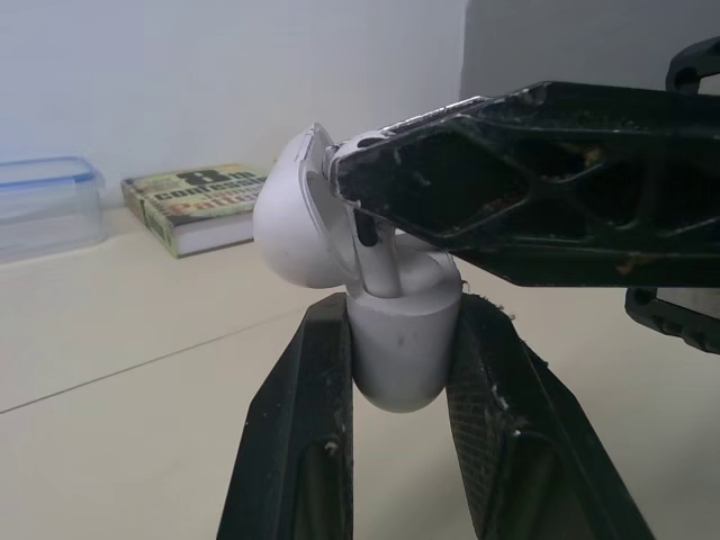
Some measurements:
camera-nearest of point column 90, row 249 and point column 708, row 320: point column 708, row 320
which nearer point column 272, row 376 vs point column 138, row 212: point column 272, row 376
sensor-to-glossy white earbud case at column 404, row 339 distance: 7.4 cm
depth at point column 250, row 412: 6.4 cm
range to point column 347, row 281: 7.1 cm
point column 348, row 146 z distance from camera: 6.4 cm
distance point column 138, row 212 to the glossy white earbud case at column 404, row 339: 52.8 cm
